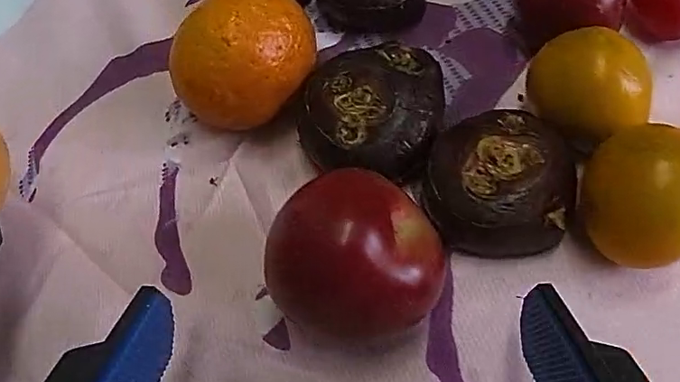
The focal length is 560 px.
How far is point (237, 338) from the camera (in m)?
0.140
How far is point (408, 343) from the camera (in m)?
0.134
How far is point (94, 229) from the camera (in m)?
0.165
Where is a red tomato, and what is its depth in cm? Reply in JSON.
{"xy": [353, 256], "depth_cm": 11.4}
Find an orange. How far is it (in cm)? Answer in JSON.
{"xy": [243, 51], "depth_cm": 15.1}
